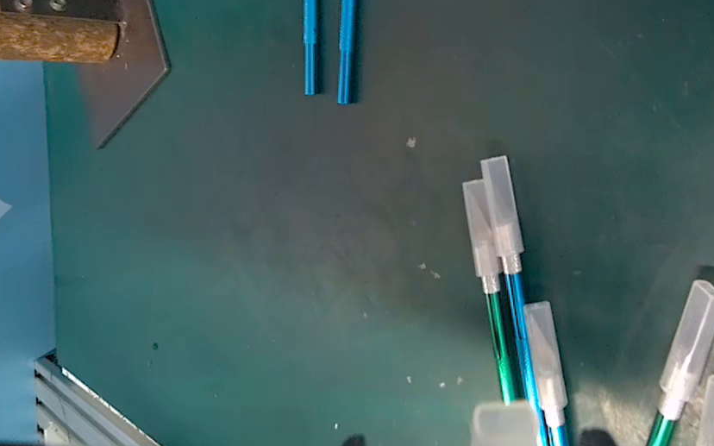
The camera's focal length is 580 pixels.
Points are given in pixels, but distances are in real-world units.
Prompt: Can you estimate how far pixel <275, 223> is from pixel <186, 283>? No need to be exact. Write numbers in words.
Response: twelve centimetres

Prompt: What is the Euclidean distance between pixel <379, 12> and pixel <12, 228>? No need to be exact. Write numbers in words.
Response: fifty-four centimetres

Prompt: Let me know the depth of pixel <275, 223>. No need to be exact. Write numbers in words.
Response: thirty-eight centimetres

Prompt: By how much does the camera's distance to pixel <12, 228> exceed its distance to pixel <706, 210>? No need to be exact. Write numbers in words.
Response: forty-nine centimetres

Prompt: Please tell me the depth of pixel <165, 57> as seen from the camera. No need to be exact. Write numbers in words.
Response: forty-five centimetres

Prompt: farther from camera: pixel <379, 12> than pixel <186, 283>?
Response: no

Prompt: What's the depth to pixel <609, 275>? No need to be exact. Write numbers in words.
Response: twenty-two centimetres

